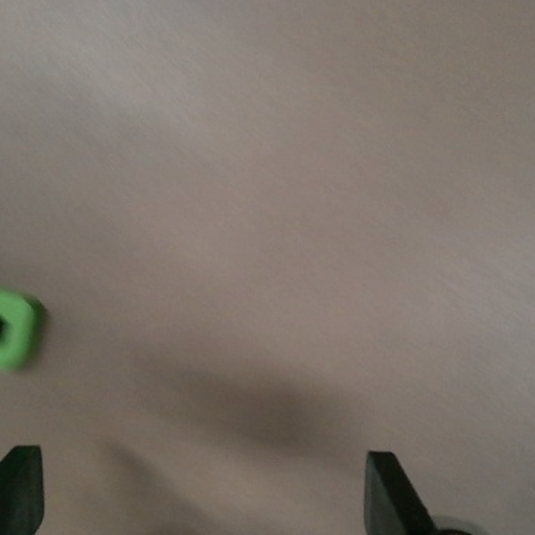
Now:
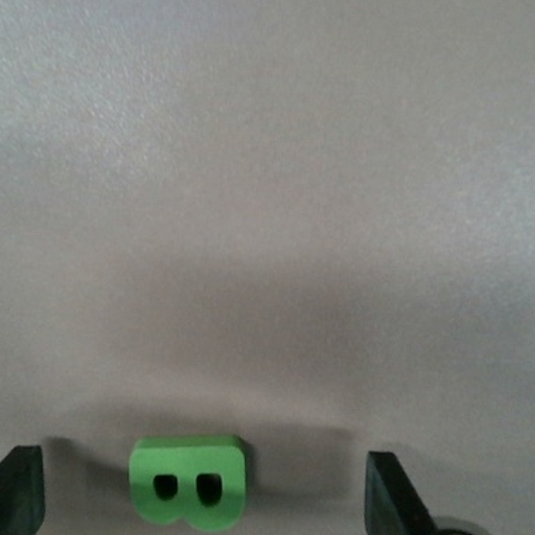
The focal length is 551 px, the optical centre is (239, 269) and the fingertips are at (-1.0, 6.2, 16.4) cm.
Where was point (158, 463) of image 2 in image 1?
out of view
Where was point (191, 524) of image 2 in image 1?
out of view
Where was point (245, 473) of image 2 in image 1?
[33, 329]
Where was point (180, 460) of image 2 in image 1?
out of view
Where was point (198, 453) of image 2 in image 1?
out of view
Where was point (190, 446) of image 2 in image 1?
out of view
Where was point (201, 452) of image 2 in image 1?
out of view
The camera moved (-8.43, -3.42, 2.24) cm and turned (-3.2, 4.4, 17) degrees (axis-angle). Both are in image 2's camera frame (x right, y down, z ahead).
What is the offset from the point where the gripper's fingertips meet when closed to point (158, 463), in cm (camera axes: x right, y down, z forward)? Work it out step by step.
Same point in image 1: out of view, so can't triangulate
Estimated depth ≈ 14.5 cm
Right of the camera = (x - centre x) * depth / focal length = (158 - 239) * 14.5 / 551 = -2.1 cm
Down from the camera = (y - centre y) * depth / focal length = (463 - 269) * 14.5 / 551 = 5.1 cm
Offset = (right, down, depth) - fingertips = (-2.1, 5.1, 14.5) - (-1.0, 6.2, 16.4) = (-1.1, -1.1, -1.9) cm
Between the fingers? maybe
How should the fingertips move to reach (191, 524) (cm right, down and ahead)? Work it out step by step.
Same point in image 1: out of view, so can't triangulate
Estimated depth ≈ 14.8 cm
Right of the camera = (x - centre x) * depth / focal length = (191 - 239) * 14.8 / 551 = -1.3 cm
Down from the camera = (y - centre y) * depth / focal length = (524 - 269) * 14.8 / 551 = 6.8 cm
Offset = (right, down, depth) - fingertips = (-1.3, 6.8, 14.8) - (-1.0, 6.2, 16.4) = (-0.3, 0.6, -1.6) cm
Between the fingers? yes
